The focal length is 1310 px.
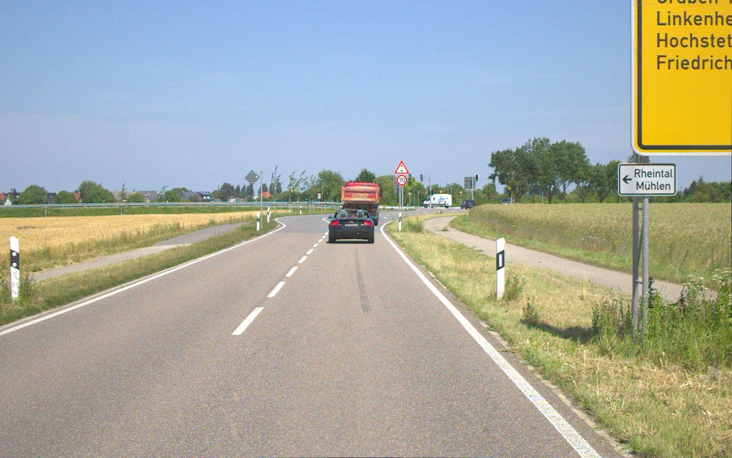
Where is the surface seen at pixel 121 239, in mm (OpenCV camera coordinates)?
(-11335, 678, 61136)

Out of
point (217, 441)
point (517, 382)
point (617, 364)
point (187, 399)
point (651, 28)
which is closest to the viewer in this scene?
point (217, 441)

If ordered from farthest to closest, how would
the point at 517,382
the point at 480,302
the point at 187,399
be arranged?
the point at 480,302
the point at 517,382
the point at 187,399

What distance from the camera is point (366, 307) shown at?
63.5 feet

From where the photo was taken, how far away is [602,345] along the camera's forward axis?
13.9m

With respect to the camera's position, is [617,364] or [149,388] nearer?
[149,388]

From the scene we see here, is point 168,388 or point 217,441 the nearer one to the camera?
point 217,441

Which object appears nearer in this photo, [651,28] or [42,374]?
[42,374]

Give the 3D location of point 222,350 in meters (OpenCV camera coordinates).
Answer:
(-1.47, 1.30, 13.62)

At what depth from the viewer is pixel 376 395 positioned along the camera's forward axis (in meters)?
10.7

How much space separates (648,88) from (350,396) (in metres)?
4.86

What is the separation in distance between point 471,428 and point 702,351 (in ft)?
13.8

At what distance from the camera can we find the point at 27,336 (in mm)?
15359

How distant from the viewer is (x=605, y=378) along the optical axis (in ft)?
35.7

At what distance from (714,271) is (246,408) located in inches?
946

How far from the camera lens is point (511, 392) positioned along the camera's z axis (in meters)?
10.8

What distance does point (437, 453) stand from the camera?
8.20m

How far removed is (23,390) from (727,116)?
7300 millimetres

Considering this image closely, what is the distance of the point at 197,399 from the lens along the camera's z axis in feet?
33.8

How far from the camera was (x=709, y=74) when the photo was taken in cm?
1310

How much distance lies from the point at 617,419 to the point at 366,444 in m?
1.89

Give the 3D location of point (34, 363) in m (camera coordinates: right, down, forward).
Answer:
(-3.21, 1.34, 12.72)

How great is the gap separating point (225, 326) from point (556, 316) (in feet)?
14.5
